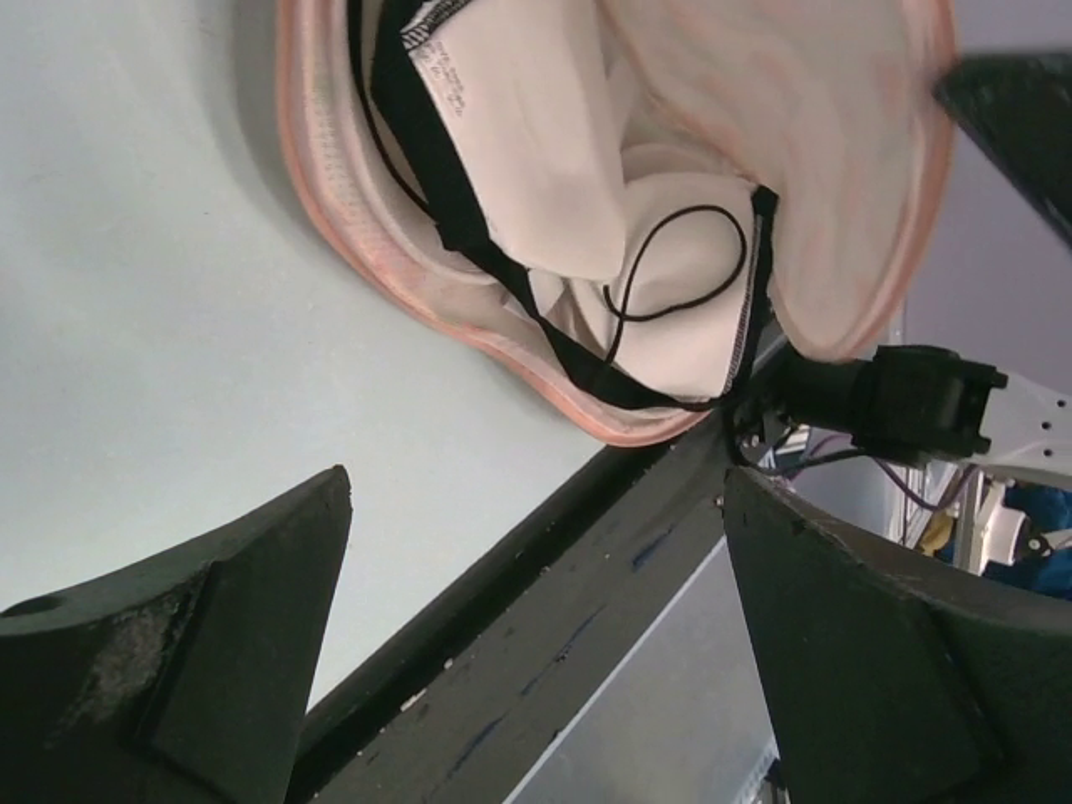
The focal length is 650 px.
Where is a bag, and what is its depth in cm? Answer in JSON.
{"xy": [608, 267], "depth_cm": 29.1}
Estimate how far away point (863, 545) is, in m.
0.095
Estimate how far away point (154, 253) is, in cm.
20.8
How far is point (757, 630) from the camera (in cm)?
12.5
